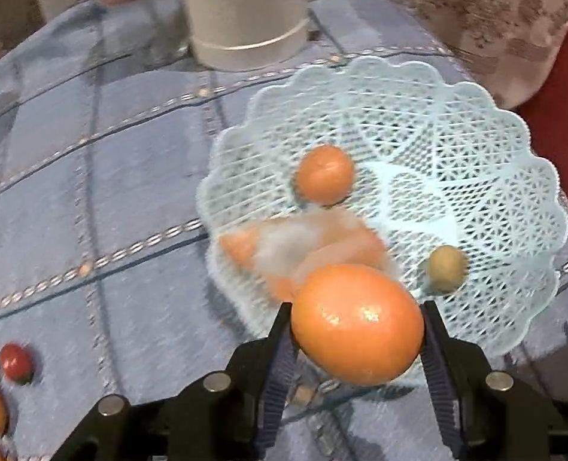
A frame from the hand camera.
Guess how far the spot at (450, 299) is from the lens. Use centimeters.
Depth: 20.8 centimeters.

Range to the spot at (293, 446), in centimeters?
18.6 centimeters from the camera.

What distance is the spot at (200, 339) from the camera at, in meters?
Maybe 0.221 meters.

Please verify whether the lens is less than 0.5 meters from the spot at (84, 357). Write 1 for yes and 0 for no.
1

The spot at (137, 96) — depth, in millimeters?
326 millimeters from the camera.

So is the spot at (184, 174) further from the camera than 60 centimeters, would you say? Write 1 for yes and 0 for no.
0

